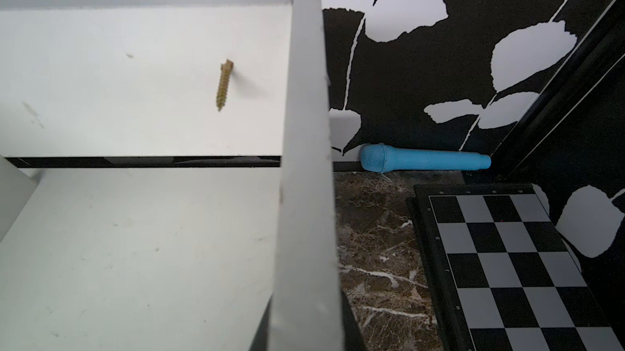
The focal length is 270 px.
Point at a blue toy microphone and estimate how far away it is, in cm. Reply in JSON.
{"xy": [383, 158], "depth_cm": 46.0}
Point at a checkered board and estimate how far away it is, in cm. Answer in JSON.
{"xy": [523, 323], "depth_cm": 31.1}
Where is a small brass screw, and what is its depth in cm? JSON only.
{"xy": [226, 67], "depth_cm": 11.9}
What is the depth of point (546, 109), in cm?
39.2
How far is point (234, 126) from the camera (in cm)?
15.0
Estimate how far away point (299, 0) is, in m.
0.112
